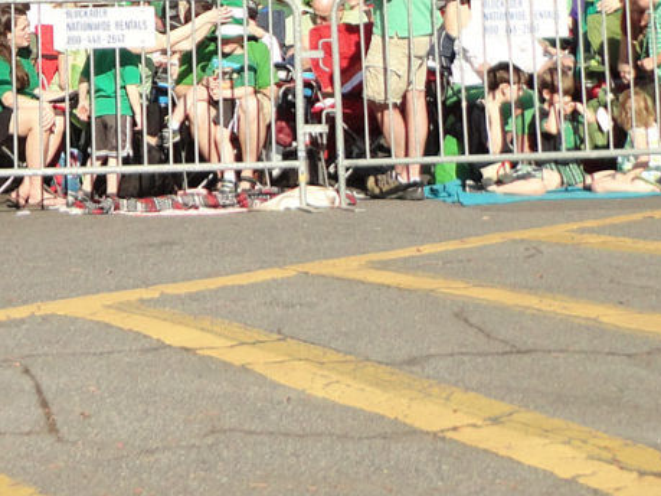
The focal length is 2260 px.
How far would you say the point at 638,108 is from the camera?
12.9 m

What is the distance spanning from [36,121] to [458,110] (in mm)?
2376

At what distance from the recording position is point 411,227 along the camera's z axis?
37.1 feet

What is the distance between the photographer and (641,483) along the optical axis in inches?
244

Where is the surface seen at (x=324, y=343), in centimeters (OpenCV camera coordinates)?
(-3, 34, 809)

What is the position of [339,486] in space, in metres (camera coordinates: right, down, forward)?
(0.02, 0.63, 6.05)

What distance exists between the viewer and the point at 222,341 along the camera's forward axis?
8.11 m

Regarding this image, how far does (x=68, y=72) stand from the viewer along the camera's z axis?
12.1 metres

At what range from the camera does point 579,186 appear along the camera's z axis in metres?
12.9

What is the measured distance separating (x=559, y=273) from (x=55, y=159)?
3.64 metres

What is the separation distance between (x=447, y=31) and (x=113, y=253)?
3029mm

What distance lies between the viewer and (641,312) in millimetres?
8862

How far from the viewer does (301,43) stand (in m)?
12.0

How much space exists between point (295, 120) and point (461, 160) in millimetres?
922

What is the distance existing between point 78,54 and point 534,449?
620 cm

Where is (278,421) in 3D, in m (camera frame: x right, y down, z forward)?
(-0.16, 0.52, 6.81)

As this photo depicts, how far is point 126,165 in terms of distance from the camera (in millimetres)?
12208
